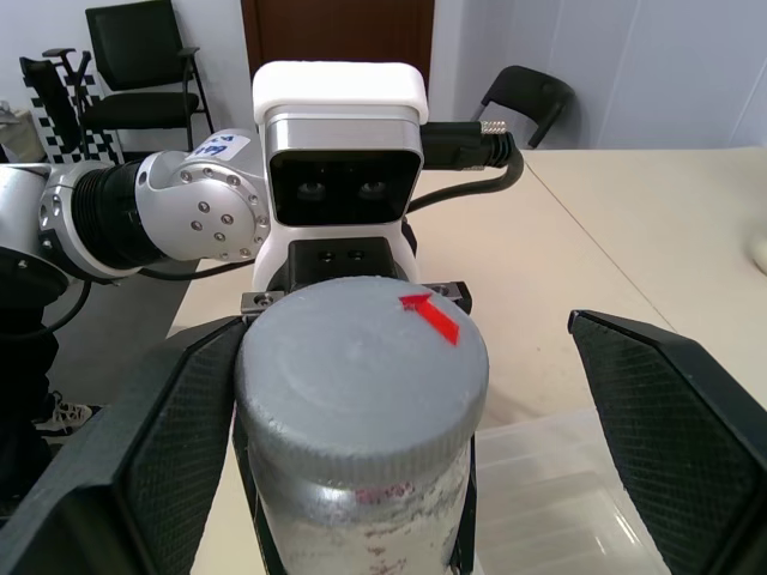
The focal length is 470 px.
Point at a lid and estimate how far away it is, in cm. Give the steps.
Pixel: (357, 395)
Edge pixels: (236, 382), (487, 382)
Span in pixels = 487 − 236 = 251 px
Actual span ≈ 4.5 cm
Depth = focal length × actual span ÷ span in pixels = 470 × 4.5 ÷ 251 = 8.4 cm
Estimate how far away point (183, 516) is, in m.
0.07
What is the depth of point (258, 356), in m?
0.09
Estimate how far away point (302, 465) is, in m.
0.07
